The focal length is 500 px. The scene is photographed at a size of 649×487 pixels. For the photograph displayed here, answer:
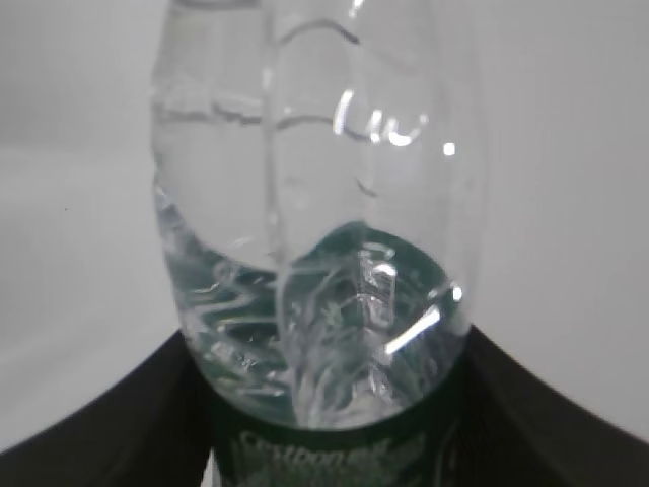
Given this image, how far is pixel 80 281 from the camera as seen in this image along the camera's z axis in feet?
0.88

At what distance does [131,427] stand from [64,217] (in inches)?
8.43

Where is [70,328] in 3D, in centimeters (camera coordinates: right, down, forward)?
(-13.4, 5.4, 26.2)

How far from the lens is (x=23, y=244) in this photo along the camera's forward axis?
23.2 centimetres

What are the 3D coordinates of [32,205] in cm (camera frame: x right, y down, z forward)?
(-13.9, -0.9, 23.7)

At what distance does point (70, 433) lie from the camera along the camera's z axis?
0.07m

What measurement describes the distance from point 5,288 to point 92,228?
0.06 m

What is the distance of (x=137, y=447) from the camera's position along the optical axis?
6.9 cm

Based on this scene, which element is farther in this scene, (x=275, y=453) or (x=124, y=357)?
(x=124, y=357)

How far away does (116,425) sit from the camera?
7.3cm

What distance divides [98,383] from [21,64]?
0.17 metres

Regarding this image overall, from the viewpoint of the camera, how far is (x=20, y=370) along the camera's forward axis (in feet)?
0.76

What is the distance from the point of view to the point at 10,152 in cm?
22.5

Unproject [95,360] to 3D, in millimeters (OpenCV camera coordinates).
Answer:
(-129, 76, 280)

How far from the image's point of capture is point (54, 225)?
0.25 meters

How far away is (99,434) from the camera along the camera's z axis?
0.07 metres

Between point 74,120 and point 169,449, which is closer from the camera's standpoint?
point 169,449

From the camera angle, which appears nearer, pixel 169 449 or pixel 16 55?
pixel 169 449

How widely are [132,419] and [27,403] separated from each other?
0.666 feet

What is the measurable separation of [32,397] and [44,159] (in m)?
0.11
